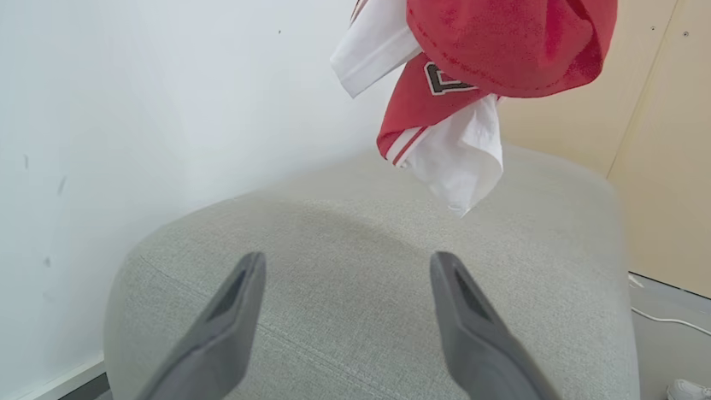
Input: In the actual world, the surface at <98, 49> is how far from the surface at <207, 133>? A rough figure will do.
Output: about 8 inches
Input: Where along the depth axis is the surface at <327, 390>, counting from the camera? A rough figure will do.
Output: about 13 inches
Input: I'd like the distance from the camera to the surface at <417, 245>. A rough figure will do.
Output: about 19 inches
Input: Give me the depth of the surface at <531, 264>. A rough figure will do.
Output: about 19 inches
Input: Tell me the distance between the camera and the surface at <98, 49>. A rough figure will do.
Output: about 19 inches
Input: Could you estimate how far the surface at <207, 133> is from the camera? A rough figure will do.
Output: about 27 inches
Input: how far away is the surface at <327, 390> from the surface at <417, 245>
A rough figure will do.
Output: about 8 inches
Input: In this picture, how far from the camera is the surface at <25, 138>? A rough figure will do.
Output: about 17 inches
